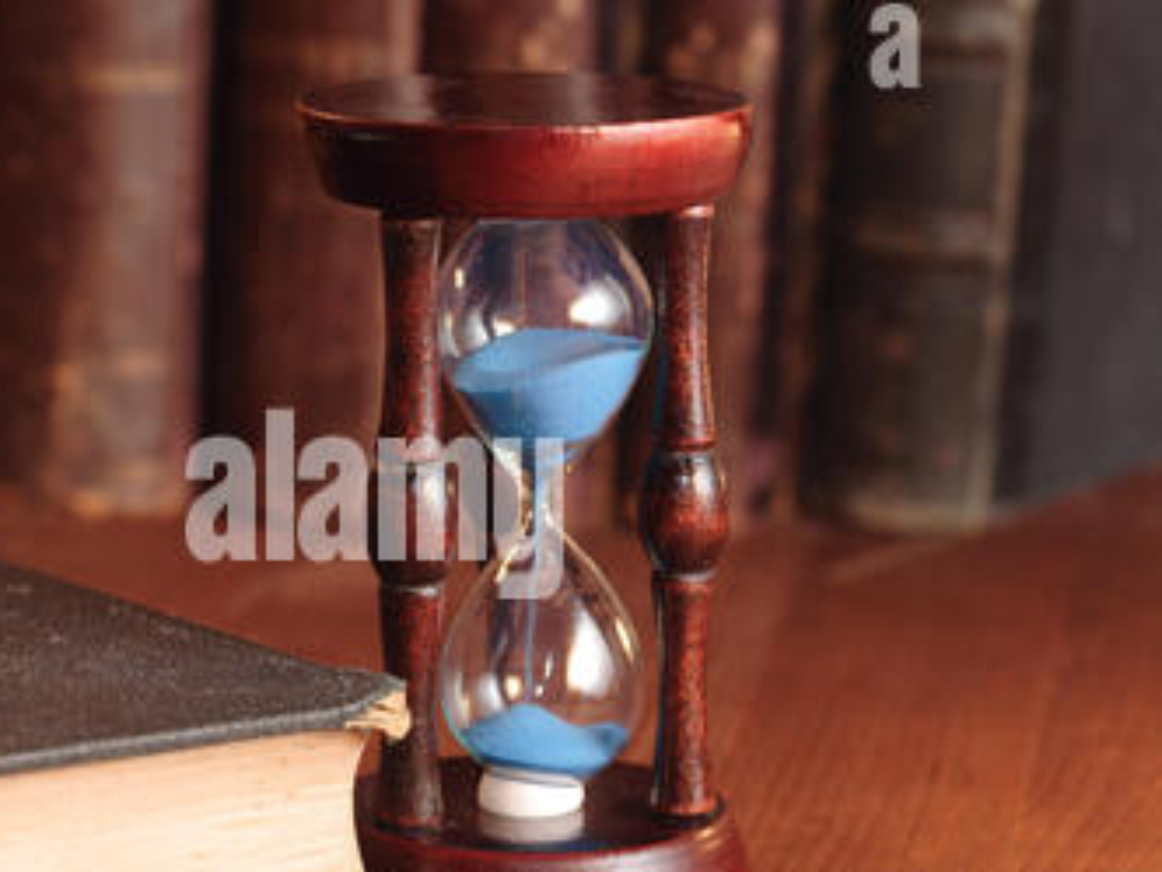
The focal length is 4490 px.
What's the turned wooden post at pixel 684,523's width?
0.012 m.
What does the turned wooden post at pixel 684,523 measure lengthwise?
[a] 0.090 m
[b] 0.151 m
[a]
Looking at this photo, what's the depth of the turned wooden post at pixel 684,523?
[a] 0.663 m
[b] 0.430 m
[a]
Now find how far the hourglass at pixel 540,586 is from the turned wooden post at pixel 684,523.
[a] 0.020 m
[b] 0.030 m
[b]
